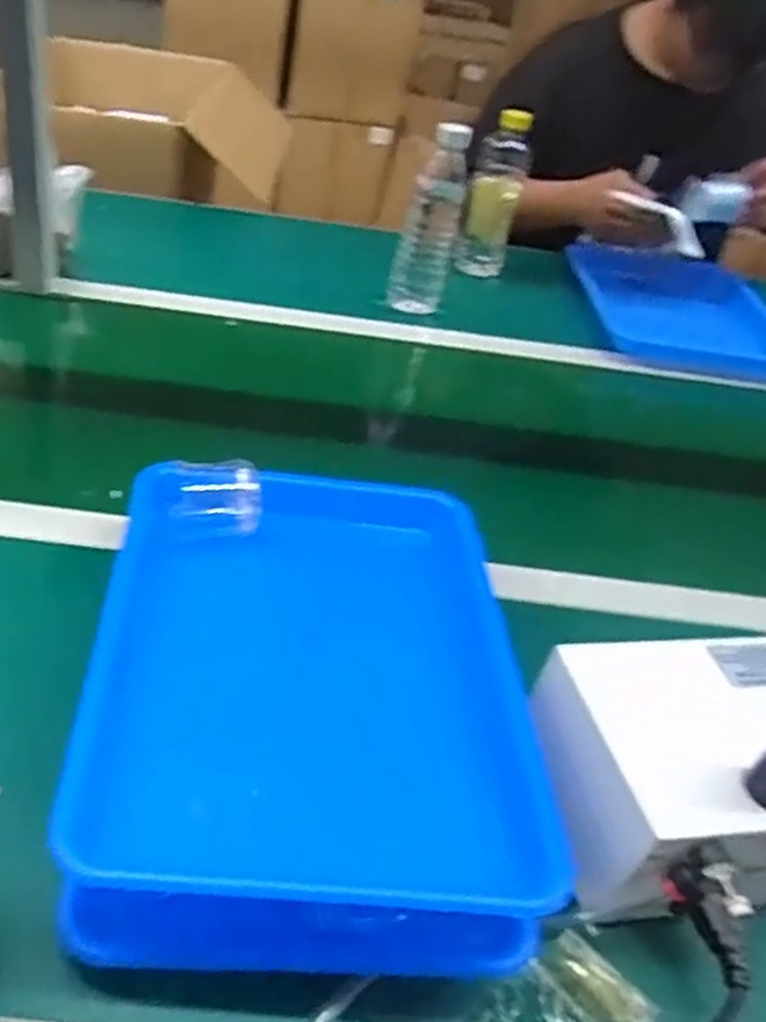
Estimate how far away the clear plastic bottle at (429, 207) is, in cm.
103.3
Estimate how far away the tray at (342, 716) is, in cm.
51.6
